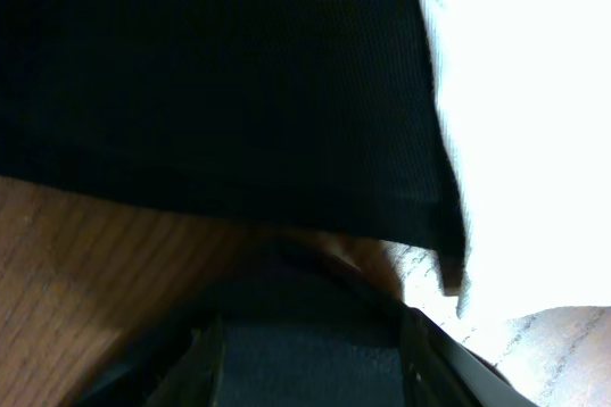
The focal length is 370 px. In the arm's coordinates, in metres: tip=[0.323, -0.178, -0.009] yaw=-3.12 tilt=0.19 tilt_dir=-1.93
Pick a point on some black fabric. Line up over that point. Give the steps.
Black fabric: at (232, 108)
Going straight down, the gripper lands at: (310, 329)
Offset right in the image ≈ -0.017 m
Offset up in the image ≈ 0.057 m
Image right, in the arm's axes = (cos(yaw), sin(yaw)) = (cos(-3.12), sin(-3.12)) = (-1.000, -0.022)
Image up, in the arm's axes = (-sin(yaw), cos(yaw)) = (0.022, -1.000)
Move = offset right * image right + offset up * image up = -0.017 * (-1.000, -0.022) + 0.057 * (0.022, -1.000) = (0.018, -0.057) m
New position = tip + move = (0.323, -0.178) + (0.018, -0.057) = (0.341, -0.235) m
Length of the move = sqrt(0.018^2 + (-0.057)^2) = 0.060 m
Already lined up (within 0.02 m)? 0.060 >= 0.02, so no
